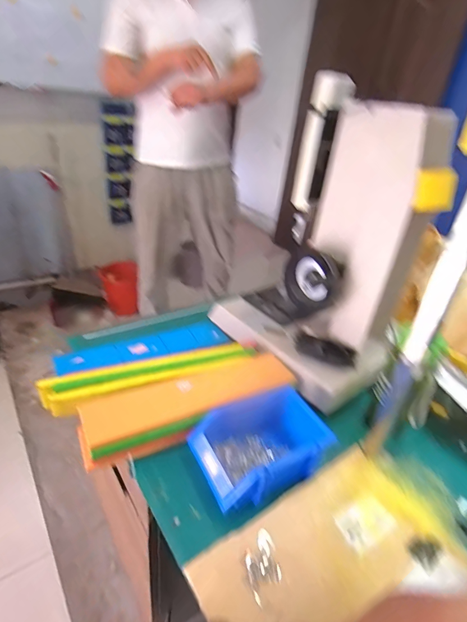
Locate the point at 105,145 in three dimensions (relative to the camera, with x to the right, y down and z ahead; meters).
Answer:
(-0.825, -1.068, 2.335)

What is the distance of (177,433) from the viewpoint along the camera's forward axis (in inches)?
21.65

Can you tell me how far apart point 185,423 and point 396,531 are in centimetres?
32.9

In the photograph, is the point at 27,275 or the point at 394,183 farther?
the point at 27,275

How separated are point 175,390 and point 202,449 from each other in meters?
0.123

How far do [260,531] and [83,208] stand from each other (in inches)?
94.42

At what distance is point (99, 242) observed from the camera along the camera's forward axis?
2535 mm

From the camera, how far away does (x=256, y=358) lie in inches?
26.64

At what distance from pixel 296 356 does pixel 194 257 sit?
1953 millimetres

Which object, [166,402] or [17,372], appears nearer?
[166,402]

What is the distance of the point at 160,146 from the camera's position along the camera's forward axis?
146.8 centimetres

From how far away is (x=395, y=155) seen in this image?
550 millimetres

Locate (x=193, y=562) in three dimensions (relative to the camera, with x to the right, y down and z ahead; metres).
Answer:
(-0.048, 0.303, 0.435)

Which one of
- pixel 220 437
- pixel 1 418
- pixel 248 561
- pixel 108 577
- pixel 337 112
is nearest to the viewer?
pixel 248 561

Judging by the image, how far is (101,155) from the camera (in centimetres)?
233.7

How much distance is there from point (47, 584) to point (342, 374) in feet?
3.383

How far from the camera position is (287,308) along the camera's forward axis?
815mm

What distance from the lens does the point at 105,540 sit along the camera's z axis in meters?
1.116

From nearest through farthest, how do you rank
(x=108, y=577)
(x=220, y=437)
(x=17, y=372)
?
1. (x=220, y=437)
2. (x=108, y=577)
3. (x=17, y=372)

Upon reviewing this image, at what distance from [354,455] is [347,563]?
15.3 centimetres

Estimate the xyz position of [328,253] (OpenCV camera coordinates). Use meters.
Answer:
(0.180, -0.110, 0.687)

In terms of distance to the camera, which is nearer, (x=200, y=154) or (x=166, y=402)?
(x=166, y=402)

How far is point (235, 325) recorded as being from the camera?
78.9cm
